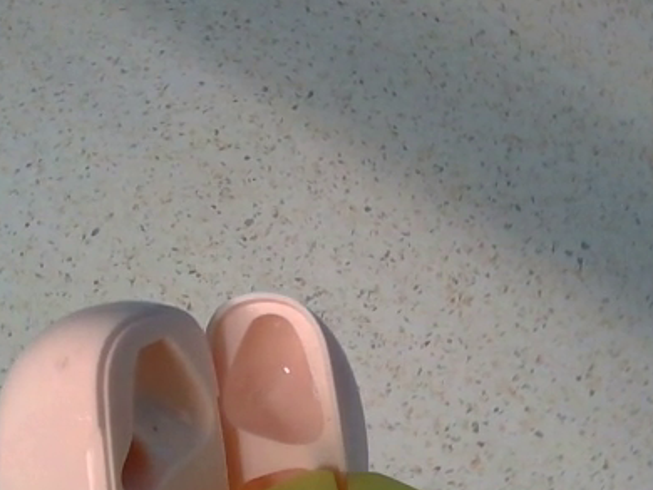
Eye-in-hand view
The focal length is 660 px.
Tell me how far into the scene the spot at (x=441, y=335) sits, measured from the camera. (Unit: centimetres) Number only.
31.4
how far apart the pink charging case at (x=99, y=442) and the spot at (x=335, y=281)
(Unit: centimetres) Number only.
25.6
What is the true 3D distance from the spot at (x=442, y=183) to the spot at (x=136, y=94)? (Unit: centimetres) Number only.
18.8
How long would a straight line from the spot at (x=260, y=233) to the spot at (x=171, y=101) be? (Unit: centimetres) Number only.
10.4
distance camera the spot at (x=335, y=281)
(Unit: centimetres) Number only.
33.1
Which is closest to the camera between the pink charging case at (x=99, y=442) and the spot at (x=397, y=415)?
pink charging case at (x=99, y=442)
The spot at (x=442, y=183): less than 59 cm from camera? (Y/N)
Y
